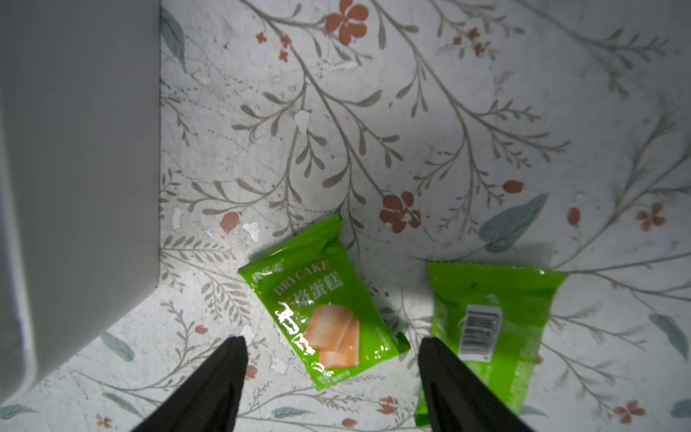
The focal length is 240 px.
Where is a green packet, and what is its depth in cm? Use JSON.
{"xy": [306, 284], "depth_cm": 10.7}
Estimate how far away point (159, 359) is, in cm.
13.6
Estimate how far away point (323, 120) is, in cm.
10.4
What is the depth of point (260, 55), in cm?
9.9
